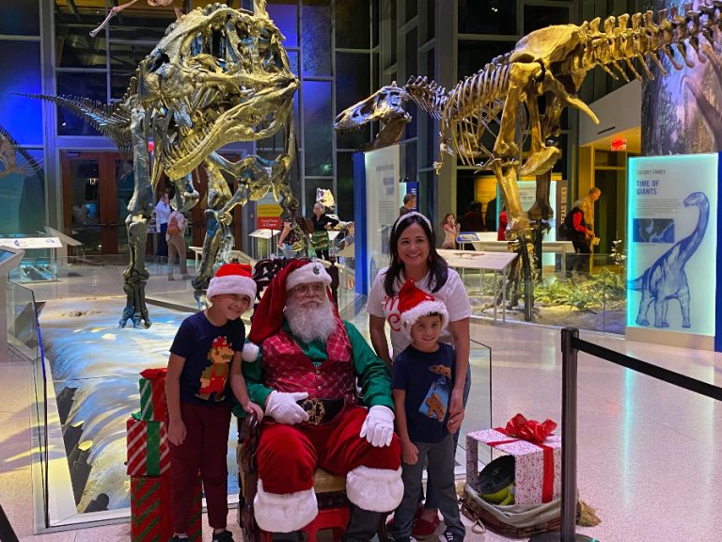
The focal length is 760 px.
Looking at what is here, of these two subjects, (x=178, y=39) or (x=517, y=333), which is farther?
(x=517, y=333)

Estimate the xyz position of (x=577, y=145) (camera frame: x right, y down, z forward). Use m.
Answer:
(4.80, -2.78, 16.99)

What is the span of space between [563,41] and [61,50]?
41.4 ft

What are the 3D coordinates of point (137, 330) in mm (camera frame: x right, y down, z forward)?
(-2169, 580, 7311)

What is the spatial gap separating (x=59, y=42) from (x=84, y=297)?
8990mm

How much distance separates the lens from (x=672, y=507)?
12.4 feet

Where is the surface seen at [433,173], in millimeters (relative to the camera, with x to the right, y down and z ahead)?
(1617, -2165, 16949)

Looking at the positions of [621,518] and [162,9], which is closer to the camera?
[621,518]

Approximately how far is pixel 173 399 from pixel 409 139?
1540 cm

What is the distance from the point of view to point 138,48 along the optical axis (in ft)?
57.2

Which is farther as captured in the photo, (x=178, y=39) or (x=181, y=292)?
(x=181, y=292)

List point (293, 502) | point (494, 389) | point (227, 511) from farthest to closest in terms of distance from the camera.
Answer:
1. point (494, 389)
2. point (227, 511)
3. point (293, 502)

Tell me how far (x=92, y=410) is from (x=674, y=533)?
130 inches

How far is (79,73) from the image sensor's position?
17.0 m

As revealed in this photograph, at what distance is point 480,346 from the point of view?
4.09 metres

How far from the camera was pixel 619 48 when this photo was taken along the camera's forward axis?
26.0 feet

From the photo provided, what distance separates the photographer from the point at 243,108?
624 centimetres

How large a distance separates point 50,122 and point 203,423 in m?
15.6

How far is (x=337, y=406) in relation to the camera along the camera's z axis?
10.2 feet

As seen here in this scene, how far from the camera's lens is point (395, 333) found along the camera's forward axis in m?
3.51

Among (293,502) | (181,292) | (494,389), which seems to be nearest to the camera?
(293,502)

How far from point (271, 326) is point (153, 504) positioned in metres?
0.90

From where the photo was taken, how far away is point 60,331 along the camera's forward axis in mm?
7805
